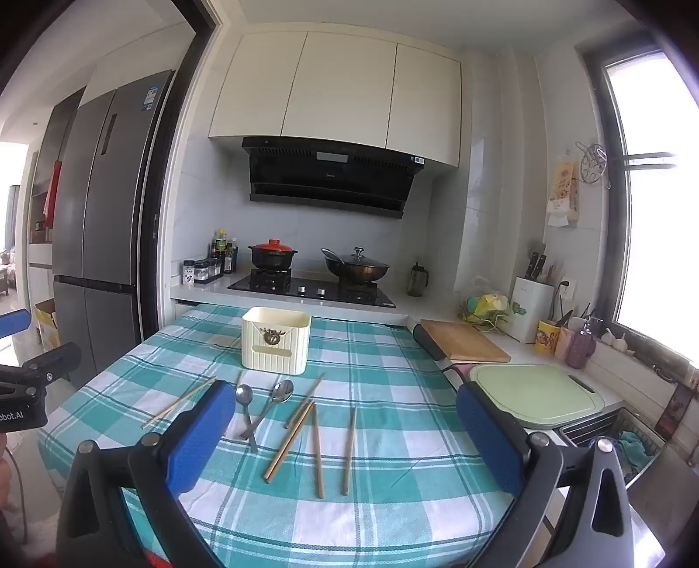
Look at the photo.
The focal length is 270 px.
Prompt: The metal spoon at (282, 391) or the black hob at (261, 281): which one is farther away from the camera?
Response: It's the black hob.

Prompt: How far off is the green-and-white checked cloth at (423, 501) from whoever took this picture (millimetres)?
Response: Approximately 298 millimetres.

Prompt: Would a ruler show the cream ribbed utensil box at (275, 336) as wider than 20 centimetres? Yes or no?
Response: no

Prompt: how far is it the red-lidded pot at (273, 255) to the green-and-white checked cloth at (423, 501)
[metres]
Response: Estimated: 1.153 metres.

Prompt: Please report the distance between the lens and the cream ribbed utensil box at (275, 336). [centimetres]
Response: It's 59.8 centimetres away.

